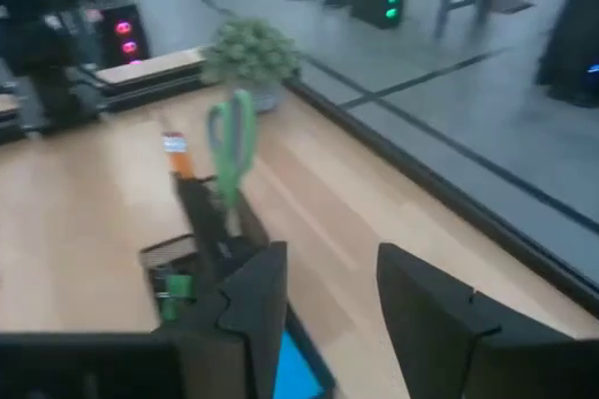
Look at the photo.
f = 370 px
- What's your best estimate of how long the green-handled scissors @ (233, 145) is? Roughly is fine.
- ~10cm
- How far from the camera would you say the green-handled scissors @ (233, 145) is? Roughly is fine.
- ~34cm
